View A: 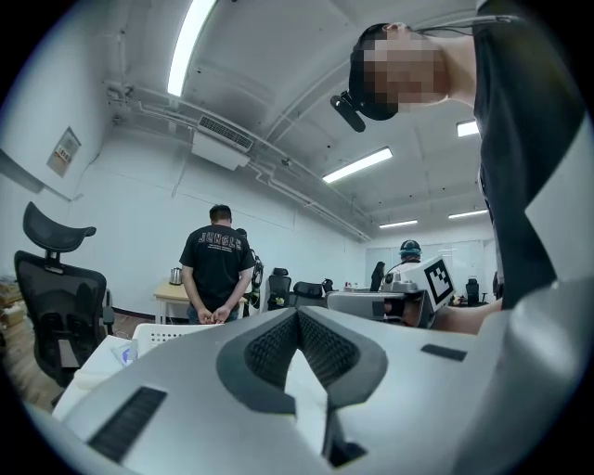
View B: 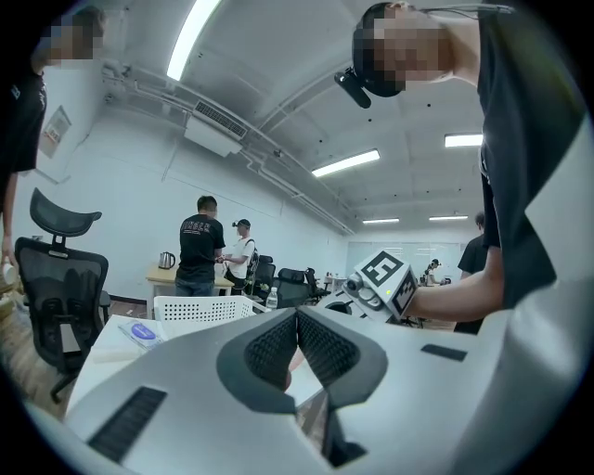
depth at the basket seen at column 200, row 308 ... 0.43 m.
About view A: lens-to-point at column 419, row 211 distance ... 4.17 m.
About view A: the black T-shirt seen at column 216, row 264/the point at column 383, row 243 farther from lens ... The point at column 383, row 243.
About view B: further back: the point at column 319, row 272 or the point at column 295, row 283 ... The point at column 319, row 272.
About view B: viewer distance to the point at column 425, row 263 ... 3.84 m.
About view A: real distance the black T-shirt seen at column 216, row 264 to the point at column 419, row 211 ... 6.19 m.
